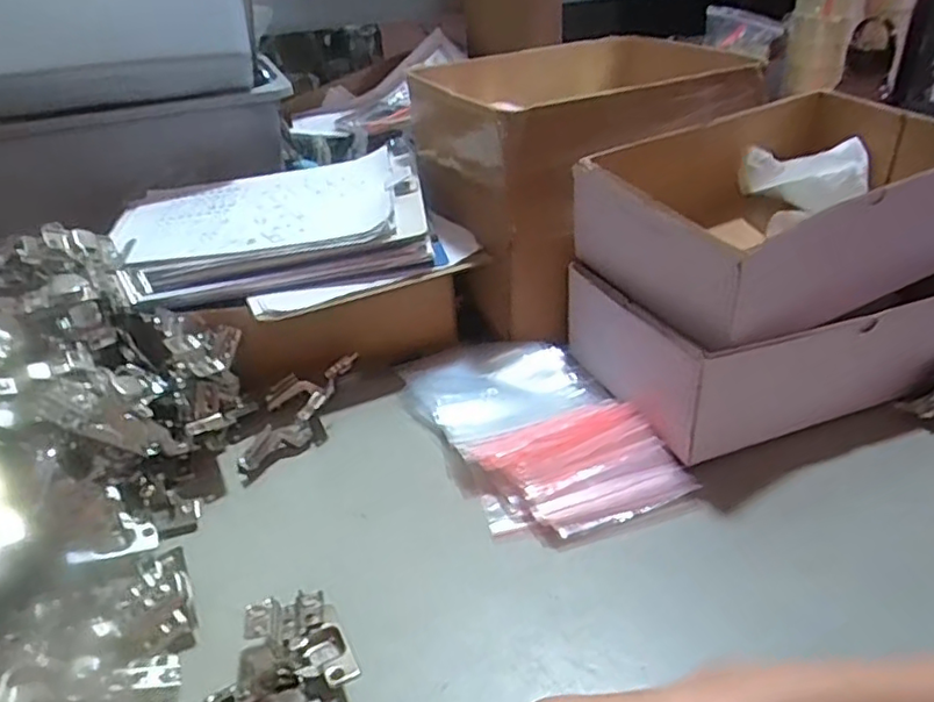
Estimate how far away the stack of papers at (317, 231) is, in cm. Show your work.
Edges: (125, 297), (461, 226)
True size ≈ 35.2 cm
Size in the image = √((461 - 125)² + (297 - 226)²) = 343 px
Focal length ≈ 700 px
Depth = focal length · true size / size in the image = 700 · 35.2 / 343 = 71.8 cm
